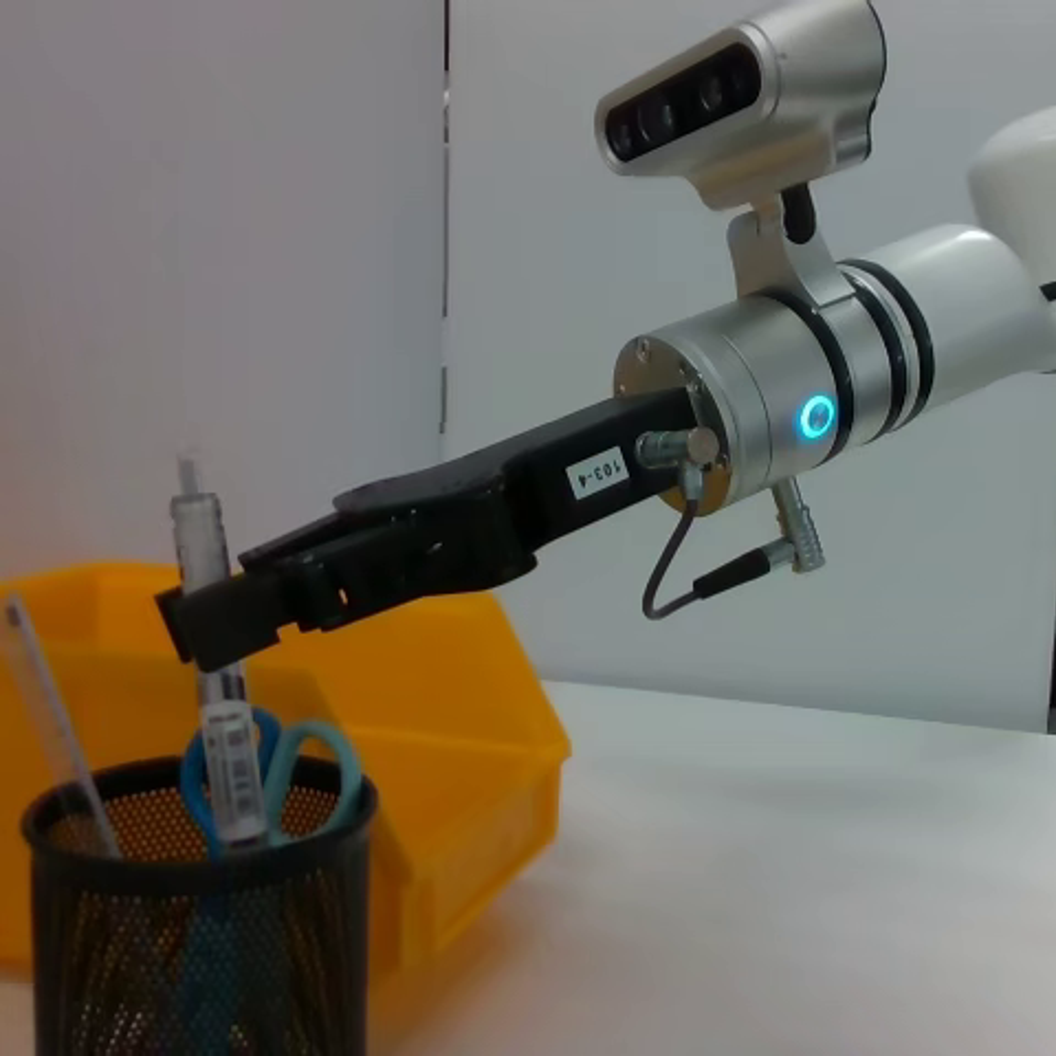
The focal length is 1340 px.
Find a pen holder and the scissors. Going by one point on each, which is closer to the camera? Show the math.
Pen holder: pixel (172, 947), depth: about 30.4 cm
Scissors: pixel (280, 742), depth: about 36.0 cm
Compare the depths: 30.4 < 36.0
Answer: pen holder
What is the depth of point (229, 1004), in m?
0.310
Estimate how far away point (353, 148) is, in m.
0.758
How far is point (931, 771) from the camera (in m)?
0.713
